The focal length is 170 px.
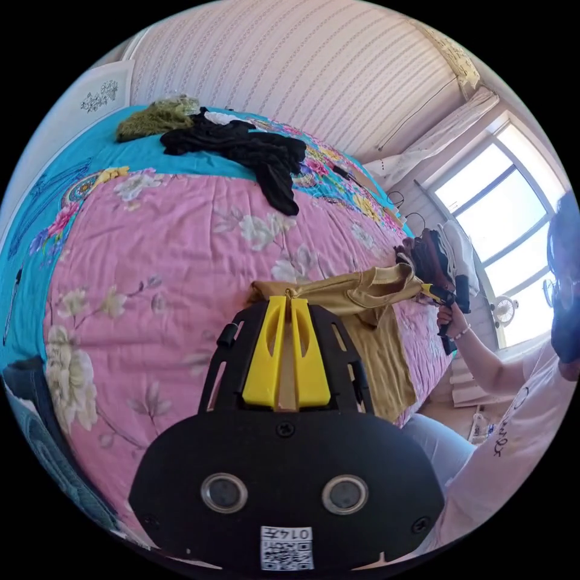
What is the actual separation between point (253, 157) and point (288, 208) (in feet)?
0.88

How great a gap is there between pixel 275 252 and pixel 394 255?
59.4cm

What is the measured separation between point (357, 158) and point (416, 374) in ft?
6.39

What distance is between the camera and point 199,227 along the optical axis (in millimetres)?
284

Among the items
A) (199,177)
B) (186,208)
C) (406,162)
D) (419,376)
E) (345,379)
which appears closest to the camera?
(345,379)

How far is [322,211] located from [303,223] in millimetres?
145

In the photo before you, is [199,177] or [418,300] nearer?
[199,177]

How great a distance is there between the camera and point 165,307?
210 mm

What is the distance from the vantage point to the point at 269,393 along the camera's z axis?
62mm

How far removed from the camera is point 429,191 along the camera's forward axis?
1292mm

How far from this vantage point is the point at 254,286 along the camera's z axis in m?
0.29

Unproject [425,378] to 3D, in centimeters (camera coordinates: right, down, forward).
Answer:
(47.7, 29.9, 45.6)

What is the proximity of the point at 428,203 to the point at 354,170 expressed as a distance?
98.7cm

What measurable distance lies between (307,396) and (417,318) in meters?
0.71

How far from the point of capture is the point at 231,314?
25.4 cm

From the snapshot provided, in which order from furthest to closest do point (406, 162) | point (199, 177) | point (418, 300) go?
1. point (406, 162)
2. point (418, 300)
3. point (199, 177)

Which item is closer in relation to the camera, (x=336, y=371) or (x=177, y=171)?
(x=336, y=371)

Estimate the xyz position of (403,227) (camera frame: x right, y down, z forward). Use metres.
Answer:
(0.786, -0.482, 1.000)

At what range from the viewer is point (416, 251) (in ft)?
2.03

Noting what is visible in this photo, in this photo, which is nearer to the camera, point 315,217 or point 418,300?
point 315,217

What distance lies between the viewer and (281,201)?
0.41 m

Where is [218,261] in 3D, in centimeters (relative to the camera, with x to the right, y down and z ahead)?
(-13.1, -5.9, 28.1)

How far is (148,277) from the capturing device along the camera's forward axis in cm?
21.0
